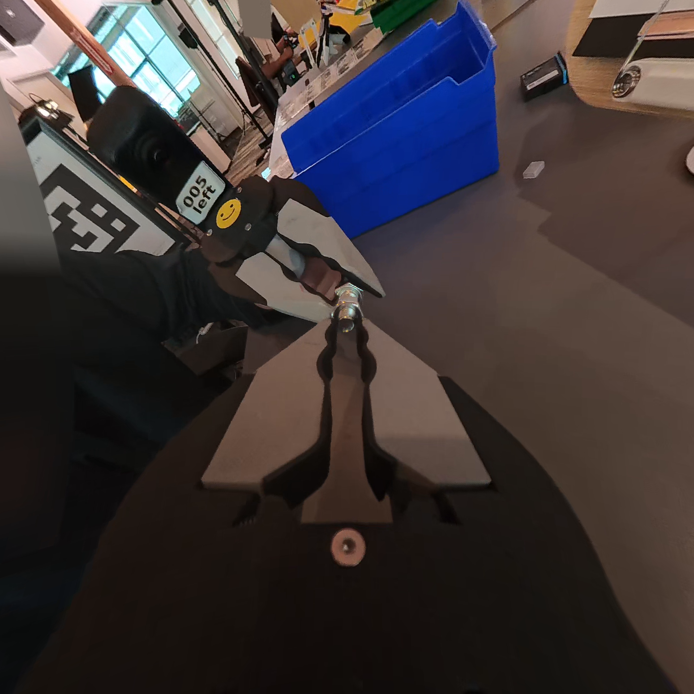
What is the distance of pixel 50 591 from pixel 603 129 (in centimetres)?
60.7

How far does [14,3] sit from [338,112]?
246.35 inches

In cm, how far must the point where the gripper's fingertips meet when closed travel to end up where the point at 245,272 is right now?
9.5

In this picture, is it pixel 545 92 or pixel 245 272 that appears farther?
pixel 545 92

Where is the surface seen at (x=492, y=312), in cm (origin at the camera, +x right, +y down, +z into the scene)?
(11.1, -2.6, 22.1)

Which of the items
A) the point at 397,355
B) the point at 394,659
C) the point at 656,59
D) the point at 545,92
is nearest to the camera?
the point at 394,659

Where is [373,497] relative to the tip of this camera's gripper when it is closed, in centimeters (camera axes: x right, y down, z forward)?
(1.9, 11.5, 4.3)

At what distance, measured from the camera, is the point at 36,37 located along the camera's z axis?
12.357 ft

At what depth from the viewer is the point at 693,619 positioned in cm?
11.0

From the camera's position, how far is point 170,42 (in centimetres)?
472.1

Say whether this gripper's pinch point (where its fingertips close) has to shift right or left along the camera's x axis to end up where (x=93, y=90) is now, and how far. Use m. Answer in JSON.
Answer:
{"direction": "left", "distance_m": 1.418}

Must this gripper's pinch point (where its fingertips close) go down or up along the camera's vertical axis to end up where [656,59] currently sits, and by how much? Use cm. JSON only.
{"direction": "up", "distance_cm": 12.3}

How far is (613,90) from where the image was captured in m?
0.148

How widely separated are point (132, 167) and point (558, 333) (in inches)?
10.93

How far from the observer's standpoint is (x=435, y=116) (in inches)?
10.16

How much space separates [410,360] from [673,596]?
5.60 inches

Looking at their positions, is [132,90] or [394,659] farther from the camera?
[132,90]

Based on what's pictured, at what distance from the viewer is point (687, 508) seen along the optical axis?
12.5cm

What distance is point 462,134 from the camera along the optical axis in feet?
0.886

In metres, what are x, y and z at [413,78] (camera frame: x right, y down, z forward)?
(0.089, -0.358, 0.388)

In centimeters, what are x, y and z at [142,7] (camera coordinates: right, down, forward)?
(-310.6, -516.9, 443.2)

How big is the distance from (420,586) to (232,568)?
1.18 inches

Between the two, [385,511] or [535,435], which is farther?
[385,511]

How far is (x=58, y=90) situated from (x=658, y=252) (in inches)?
254.47

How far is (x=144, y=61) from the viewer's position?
15.290ft

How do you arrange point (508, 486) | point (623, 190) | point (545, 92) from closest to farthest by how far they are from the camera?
point (508, 486), point (623, 190), point (545, 92)

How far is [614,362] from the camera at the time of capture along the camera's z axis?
6.50 inches
